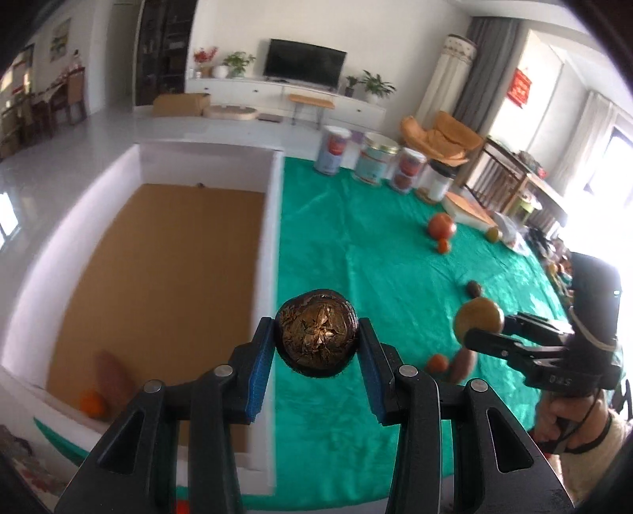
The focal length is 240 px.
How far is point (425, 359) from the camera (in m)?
0.313
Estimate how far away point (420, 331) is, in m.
0.346
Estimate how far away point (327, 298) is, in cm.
11.1
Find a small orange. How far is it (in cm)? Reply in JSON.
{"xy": [442, 245], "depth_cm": 47.6}
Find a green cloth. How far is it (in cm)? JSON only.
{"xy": [352, 238], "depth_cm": 45.2}
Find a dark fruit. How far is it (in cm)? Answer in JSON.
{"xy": [317, 324], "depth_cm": 10.1}
